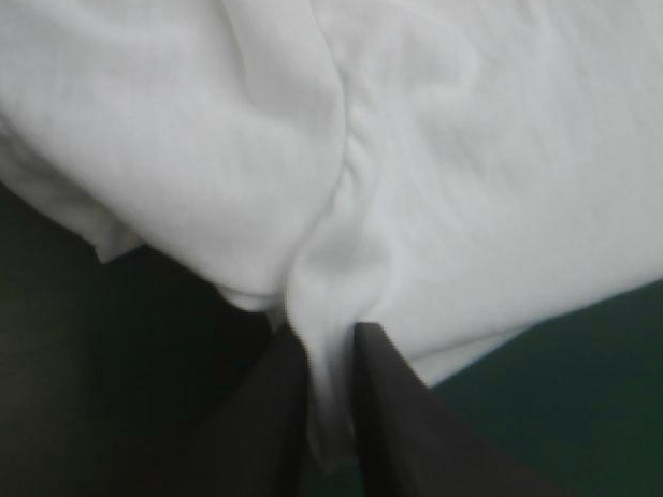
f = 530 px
[request] So how far away from us is the point at <440, 117> in this picture? [cm] Return JSON.
[reply] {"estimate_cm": 13.8}
[request] How far off is the point at <518, 352> from whoever took this picture? [cm] Return JSON.
[reply] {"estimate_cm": 15.5}
[request] Pick the farther one: the point at <537, 385> or the point at <58, 362>. Return JSON.
[reply] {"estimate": "point at <537, 385>"}
